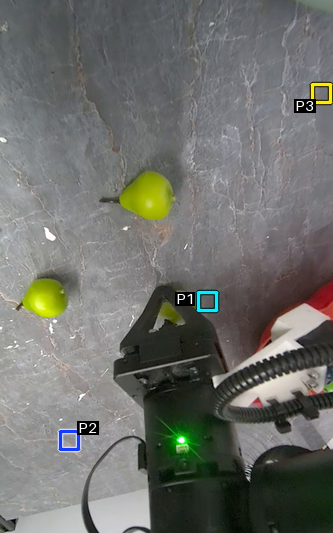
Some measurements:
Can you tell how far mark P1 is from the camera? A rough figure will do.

approx. 30 cm

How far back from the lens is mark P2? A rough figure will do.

approx. 38 cm

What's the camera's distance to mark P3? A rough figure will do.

approx. 22 cm

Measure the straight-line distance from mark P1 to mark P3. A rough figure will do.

approx. 18 cm

